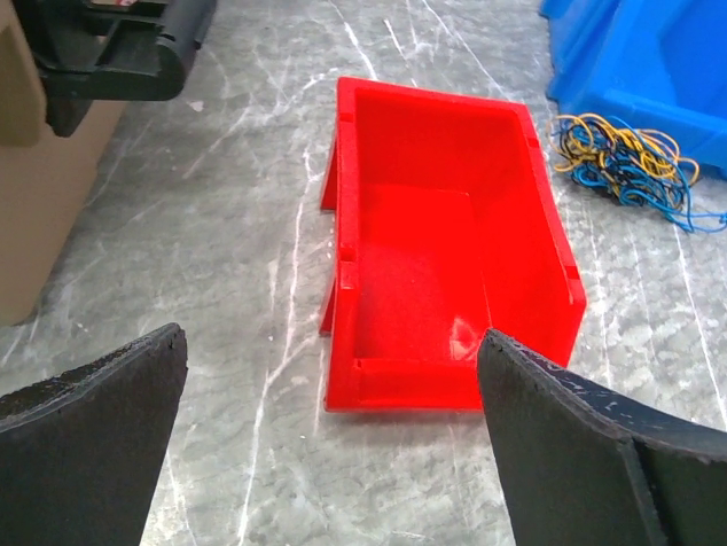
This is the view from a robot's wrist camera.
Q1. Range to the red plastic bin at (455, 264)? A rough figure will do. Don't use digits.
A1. thirty-three centimetres

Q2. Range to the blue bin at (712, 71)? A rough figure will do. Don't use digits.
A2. forty-four centimetres

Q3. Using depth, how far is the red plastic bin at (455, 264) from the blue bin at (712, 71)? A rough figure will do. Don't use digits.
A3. thirty-four centimetres

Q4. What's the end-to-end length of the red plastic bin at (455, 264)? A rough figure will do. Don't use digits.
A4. eighteen centimetres

